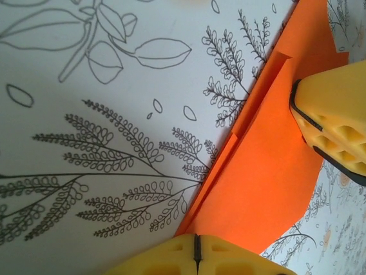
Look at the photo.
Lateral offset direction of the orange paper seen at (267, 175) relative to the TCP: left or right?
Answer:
right
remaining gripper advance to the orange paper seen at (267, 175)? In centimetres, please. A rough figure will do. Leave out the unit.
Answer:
4
